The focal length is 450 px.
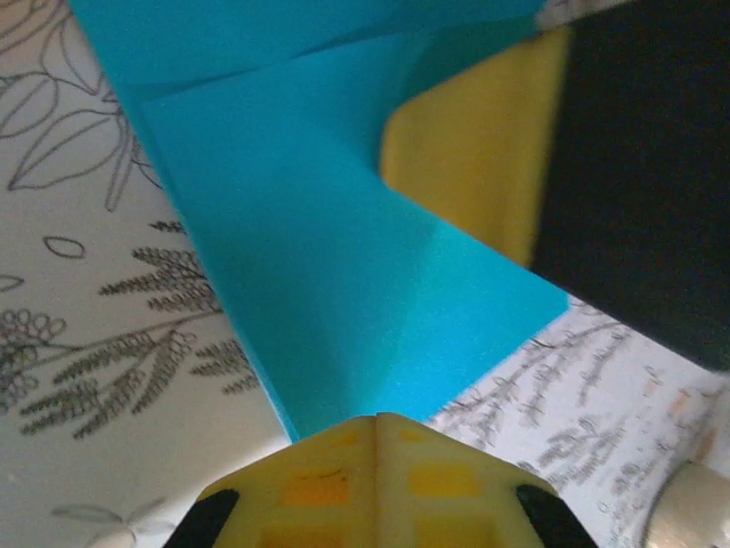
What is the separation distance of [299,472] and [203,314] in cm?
3.4

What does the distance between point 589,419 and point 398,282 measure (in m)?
0.118

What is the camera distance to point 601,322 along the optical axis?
0.532 ft

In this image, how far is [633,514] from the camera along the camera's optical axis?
223mm

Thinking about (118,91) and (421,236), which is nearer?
(118,91)

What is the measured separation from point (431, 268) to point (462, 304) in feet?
0.053

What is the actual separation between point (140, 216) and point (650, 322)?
0.081 meters

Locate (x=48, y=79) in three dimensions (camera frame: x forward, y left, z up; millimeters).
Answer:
(64, 46, 28)

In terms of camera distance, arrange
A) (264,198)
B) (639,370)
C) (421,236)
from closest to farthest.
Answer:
(264,198) < (421,236) < (639,370)

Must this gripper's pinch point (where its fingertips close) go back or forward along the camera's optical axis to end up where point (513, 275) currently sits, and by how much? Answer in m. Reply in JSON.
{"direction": "forward", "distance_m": 0.035}

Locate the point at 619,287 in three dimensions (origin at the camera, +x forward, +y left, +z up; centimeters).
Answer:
(6.2, -3.5, -0.2)

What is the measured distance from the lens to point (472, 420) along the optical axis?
135 mm

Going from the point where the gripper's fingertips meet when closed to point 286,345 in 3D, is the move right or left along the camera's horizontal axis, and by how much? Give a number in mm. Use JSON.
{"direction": "left", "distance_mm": 19}

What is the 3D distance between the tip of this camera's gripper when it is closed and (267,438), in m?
0.024

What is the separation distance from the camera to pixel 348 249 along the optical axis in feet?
0.317

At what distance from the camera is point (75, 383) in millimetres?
74

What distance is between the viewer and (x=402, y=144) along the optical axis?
8.8 centimetres

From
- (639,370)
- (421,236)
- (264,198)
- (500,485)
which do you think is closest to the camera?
(500,485)

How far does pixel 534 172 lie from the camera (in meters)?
0.066

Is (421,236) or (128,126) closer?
(128,126)

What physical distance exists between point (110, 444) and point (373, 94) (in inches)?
3.30

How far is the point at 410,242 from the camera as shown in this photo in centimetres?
10.5

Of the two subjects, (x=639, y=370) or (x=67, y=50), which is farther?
(x=639, y=370)

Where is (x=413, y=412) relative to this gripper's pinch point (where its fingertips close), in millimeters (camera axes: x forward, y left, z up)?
(26, -10, -3)

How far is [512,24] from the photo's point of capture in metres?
0.107

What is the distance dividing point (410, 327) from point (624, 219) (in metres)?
0.061

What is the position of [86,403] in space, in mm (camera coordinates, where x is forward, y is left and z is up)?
(76, 49, -22)
